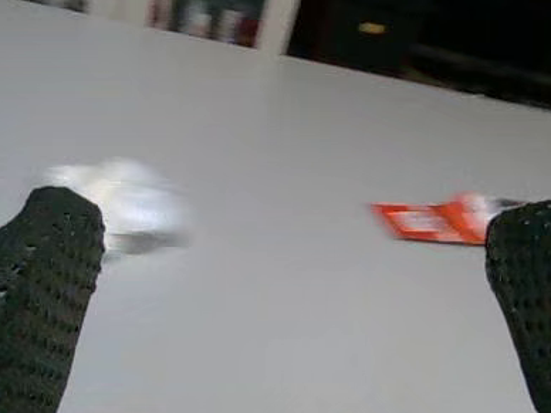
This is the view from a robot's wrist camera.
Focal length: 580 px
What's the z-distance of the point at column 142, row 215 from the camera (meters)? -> ~0.27 meters.
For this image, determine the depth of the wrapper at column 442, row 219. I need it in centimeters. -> ~41 centimeters.
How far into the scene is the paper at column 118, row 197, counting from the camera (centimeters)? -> ~27 centimeters.
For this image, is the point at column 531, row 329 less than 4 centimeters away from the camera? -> No.
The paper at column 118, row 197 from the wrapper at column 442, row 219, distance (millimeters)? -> ~241 millimeters.
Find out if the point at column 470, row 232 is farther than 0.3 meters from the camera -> Yes.
